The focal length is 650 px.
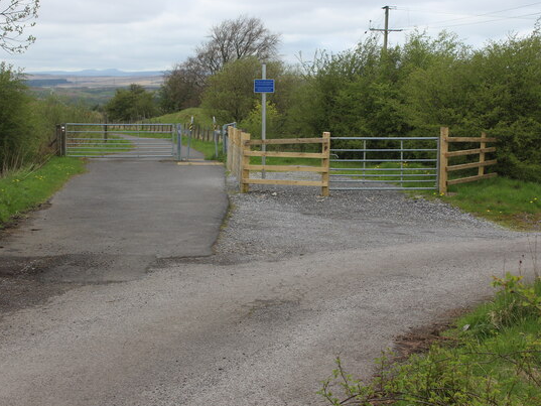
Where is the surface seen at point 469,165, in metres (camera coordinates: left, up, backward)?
(-5.36, 1.00, -17.34)

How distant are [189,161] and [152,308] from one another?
19522mm

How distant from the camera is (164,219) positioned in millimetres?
13323

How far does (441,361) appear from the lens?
15.1ft

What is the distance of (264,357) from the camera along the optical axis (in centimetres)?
581

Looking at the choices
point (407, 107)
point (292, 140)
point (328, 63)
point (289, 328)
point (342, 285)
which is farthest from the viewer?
point (328, 63)

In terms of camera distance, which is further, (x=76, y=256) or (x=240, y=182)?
(x=240, y=182)

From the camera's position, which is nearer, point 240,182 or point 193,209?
point 193,209

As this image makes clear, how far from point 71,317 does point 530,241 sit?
27.4 feet

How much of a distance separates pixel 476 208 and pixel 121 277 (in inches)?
384

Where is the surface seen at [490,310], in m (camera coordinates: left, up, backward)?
(-2.27, -1.12, -6.68)

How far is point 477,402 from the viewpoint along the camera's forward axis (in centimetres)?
377

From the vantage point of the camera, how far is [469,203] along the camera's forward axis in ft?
52.9

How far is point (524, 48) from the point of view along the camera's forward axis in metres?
17.3

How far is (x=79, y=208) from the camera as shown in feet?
48.0

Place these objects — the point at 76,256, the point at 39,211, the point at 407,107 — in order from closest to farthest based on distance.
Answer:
1. the point at 76,256
2. the point at 39,211
3. the point at 407,107

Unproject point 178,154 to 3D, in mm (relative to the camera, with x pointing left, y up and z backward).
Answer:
(3772, 1991, -26827)

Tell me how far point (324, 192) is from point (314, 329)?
10.5 m

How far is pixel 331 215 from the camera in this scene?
14522 mm

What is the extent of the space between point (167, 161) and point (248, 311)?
20.2m

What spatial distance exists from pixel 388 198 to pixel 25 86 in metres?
13.4

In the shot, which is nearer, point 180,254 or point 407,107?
point 180,254

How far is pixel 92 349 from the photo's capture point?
5.99 meters
